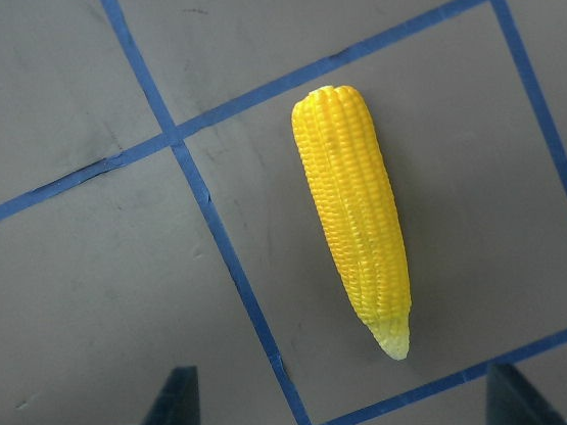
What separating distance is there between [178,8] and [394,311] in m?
0.28

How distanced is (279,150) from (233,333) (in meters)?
0.15

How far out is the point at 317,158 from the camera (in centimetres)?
32.3

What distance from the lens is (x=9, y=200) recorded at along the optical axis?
1.246 ft

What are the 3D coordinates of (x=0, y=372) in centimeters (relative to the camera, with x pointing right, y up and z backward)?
(-23.0, -13.0, -39.5)

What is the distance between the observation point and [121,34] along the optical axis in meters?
0.36

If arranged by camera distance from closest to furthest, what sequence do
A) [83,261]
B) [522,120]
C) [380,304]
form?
1. [380,304]
2. [522,120]
3. [83,261]

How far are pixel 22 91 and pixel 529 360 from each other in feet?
1.49

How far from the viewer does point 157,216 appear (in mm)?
379

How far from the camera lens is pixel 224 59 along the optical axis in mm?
363

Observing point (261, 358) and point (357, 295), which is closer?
point (357, 295)

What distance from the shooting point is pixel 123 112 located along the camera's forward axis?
0.37 meters

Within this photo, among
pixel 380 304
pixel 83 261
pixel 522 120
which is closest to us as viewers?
pixel 380 304

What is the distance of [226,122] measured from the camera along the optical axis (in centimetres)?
36.8

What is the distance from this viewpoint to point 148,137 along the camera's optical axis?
0.37 meters

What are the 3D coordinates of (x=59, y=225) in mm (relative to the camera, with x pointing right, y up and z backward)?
(-177, -10, -382)

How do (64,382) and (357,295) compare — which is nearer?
(357,295)

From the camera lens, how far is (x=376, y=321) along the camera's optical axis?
0.33 meters

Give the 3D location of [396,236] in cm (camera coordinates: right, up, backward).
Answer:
(7.9, -1.7, -32.8)

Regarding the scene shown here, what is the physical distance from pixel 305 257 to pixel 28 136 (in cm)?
23.6

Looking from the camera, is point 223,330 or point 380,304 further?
point 223,330

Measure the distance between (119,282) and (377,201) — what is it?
215 mm

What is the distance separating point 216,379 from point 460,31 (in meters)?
0.34
